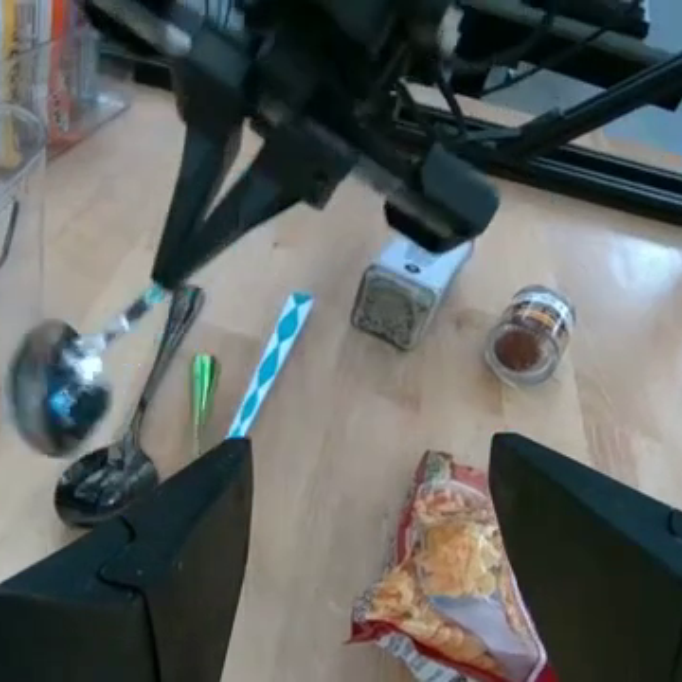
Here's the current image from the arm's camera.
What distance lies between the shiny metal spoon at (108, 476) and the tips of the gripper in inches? About 6.6in.
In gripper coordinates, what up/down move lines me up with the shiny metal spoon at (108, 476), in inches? 3.1in down.
